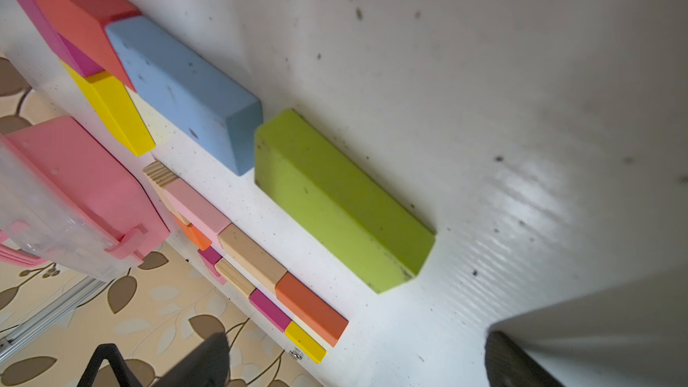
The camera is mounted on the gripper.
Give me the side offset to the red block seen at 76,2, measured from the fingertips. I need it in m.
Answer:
0.102 to the left
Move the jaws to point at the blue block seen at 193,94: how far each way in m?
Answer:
0.053 to the left, 0.078 up
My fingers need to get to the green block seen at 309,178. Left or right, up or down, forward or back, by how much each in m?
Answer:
0.014 to the left, 0.059 up, 0.007 forward
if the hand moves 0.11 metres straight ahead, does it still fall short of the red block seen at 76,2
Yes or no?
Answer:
No.
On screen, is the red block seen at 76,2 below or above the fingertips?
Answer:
Above.
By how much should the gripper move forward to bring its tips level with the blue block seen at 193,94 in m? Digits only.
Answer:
0.026
